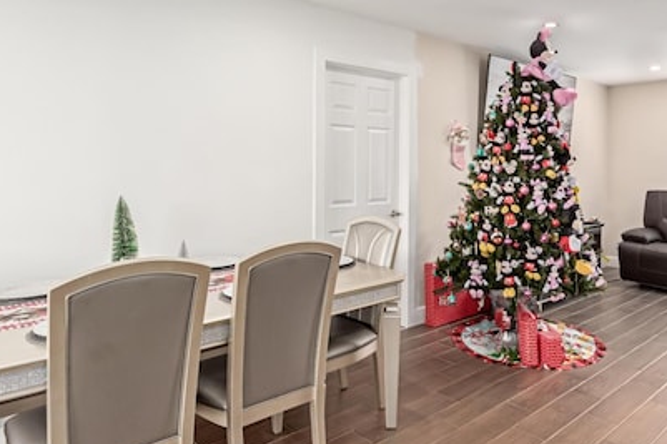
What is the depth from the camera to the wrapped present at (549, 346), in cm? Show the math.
Edges: (546, 323), (551, 369)
Physical span across the line of sight ≈ 31.1 cm
Apparent span = √((551 - 546)² + (369 - 323)²) = 46 px
Focal length ≈ 520 px
Depth = focal length × physical span / apparent span = 520 × 31.1 / 46 = 351.6 cm
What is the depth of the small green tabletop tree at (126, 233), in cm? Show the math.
Edges: (122, 196), (122, 261)
Physical span across the line of sight ≈ 32.0 cm
Apparent span = 261 - 196 = 65 px
Depth = focal length × physical span / apparent span = 520 × 32.0 / 65 = 256.0 cm
